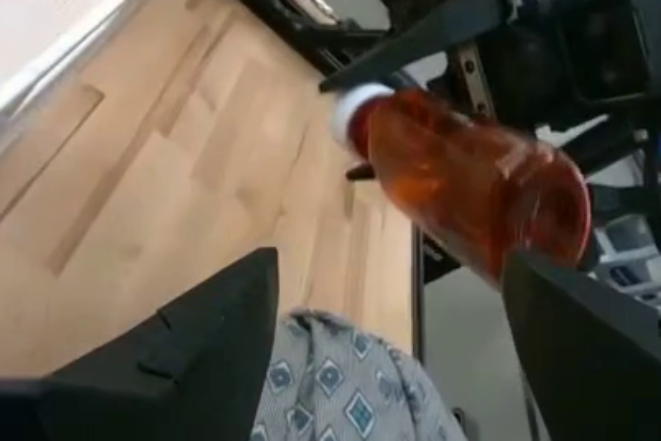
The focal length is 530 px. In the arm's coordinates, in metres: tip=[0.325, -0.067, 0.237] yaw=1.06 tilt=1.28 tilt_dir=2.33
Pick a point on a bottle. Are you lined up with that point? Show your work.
Bottle: pixel (474, 176)
Going straight down, the gripper lands: below the picture
Offset right in the picture ≈ 0.015 m
Offset up in the picture ≈ 0.026 m
Picture right, in the arm's axes = (cos(yaw), sin(yaw)) = (cos(1.06), sin(1.06)) = (0.489, 0.872)
Picture up, in the arm's axes = (-sin(yaw), cos(yaw)) = (-0.872, 0.489)
Move = offset right * picture right + offset up * picture up = 0.015 * (0.489, 0.872) + 0.026 * (-0.872, 0.489) = (-0.015, 0.026) m
Goal = tip + move = (0.325, -0.067) + (-0.015, 0.026) = (0.310, -0.041) m
Distance to move = sqrt((-0.015)^2 + 0.026^2) = 0.030 m
Lined up (within 0.02 m)? 0.030 >= 0.02, so no
